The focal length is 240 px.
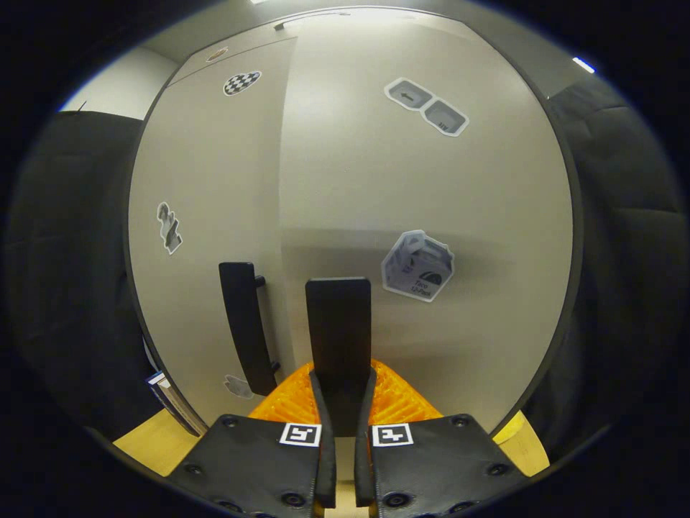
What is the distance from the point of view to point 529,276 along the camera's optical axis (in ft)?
0.430

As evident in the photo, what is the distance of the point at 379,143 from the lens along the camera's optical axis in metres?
0.127

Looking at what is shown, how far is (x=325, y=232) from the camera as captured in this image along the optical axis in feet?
0.459

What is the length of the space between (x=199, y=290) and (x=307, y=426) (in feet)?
0.665

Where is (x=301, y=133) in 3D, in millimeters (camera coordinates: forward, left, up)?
(129, 28, 93)

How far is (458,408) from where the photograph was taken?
15.9 centimetres

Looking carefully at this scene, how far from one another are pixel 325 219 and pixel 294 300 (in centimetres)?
6.4

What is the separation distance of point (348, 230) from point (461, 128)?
11.3 centimetres

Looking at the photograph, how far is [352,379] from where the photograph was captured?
108mm

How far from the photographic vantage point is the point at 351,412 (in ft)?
0.342

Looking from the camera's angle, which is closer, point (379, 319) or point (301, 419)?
point (301, 419)

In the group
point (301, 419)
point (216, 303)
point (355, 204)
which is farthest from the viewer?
point (216, 303)

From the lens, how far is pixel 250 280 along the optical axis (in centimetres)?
15.2

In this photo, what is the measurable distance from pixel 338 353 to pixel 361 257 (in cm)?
6.6

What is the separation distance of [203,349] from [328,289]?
0.215 m

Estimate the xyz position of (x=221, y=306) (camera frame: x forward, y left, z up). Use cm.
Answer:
(20.5, 12.5, -5.3)

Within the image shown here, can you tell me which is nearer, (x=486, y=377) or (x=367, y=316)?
(x=367, y=316)

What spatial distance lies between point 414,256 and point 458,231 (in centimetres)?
3.4

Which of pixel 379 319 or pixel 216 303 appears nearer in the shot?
pixel 379 319

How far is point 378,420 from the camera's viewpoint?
74mm

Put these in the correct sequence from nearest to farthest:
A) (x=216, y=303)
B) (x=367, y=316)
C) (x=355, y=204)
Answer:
(x=367, y=316)
(x=355, y=204)
(x=216, y=303)

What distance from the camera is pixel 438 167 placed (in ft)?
0.412

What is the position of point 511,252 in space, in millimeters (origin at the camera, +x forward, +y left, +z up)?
(131, -116, 6)
